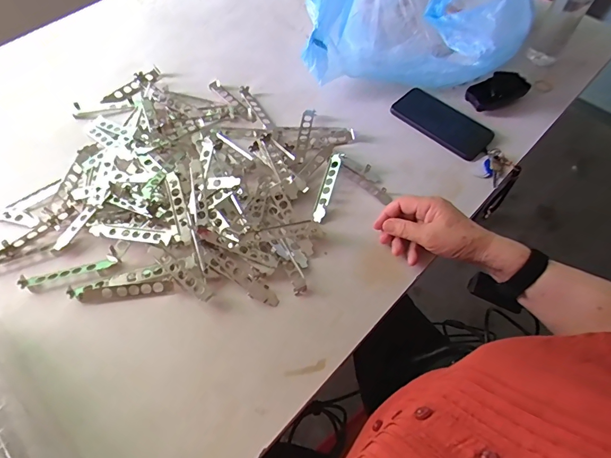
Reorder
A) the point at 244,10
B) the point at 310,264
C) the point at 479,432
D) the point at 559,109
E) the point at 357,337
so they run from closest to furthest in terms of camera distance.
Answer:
1. the point at 479,432
2. the point at 357,337
3. the point at 310,264
4. the point at 559,109
5. the point at 244,10

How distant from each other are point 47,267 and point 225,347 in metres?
0.279

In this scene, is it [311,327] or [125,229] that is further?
[125,229]

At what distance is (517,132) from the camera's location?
63.6 cm

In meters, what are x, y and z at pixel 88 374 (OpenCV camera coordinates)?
(-0.257, 0.172, 0.460)

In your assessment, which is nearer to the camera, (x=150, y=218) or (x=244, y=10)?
(x=150, y=218)

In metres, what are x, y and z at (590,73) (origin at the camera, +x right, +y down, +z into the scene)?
(0.505, -0.276, 0.690)

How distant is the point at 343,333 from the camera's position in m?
0.479

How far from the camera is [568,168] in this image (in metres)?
1.303

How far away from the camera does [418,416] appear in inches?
11.56

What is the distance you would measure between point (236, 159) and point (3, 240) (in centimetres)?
33.6

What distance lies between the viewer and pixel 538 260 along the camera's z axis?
45.6 centimetres

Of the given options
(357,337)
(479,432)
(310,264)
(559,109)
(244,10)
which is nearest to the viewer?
(479,432)

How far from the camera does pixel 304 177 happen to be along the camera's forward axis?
0.583m

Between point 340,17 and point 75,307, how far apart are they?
619mm

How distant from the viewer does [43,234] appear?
553 millimetres

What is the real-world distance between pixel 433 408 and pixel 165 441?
299mm

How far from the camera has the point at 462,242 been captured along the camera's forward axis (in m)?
0.471

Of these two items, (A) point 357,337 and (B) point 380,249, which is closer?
(A) point 357,337

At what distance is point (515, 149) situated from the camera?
0.612m

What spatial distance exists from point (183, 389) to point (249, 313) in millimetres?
115

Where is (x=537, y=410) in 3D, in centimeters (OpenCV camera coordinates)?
(14.7, 11.5, 24.6)

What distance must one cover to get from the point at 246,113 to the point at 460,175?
368 millimetres
